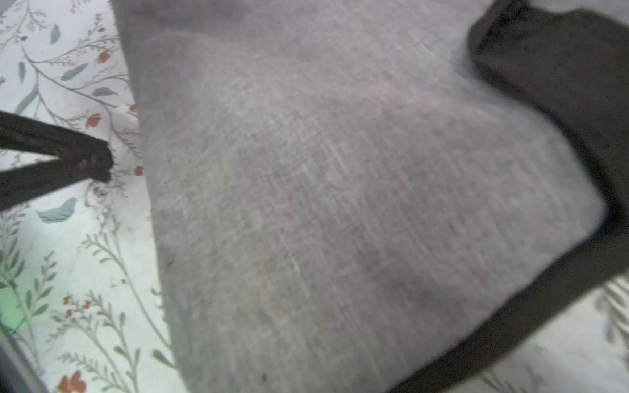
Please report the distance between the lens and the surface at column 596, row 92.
7.7 cm
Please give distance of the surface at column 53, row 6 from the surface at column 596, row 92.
39.8 cm
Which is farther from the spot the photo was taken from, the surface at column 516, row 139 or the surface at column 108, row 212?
the surface at column 108, row 212
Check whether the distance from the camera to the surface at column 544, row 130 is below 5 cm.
no
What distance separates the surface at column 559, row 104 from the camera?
7.9 cm
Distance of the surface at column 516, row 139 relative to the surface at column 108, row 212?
20.3 cm
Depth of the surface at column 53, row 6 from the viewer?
23.2 cm
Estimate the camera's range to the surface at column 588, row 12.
8.8 cm
